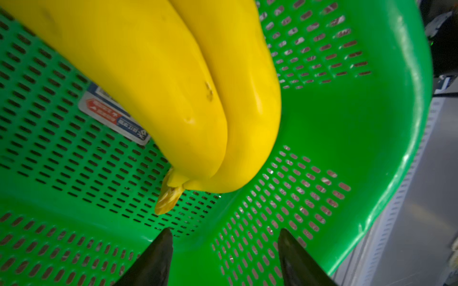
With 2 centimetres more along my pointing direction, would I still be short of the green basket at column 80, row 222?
Yep.

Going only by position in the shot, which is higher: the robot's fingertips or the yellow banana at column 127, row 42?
The yellow banana at column 127, row 42.

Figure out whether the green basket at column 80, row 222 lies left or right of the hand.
Left.

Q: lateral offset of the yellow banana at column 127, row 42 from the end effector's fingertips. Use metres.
0.031 metres to the left.

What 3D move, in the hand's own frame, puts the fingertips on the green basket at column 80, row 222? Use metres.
0.131 metres to the left / 0.037 metres down / 0.036 metres forward.

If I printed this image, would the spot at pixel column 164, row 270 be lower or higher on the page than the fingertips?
Lower.

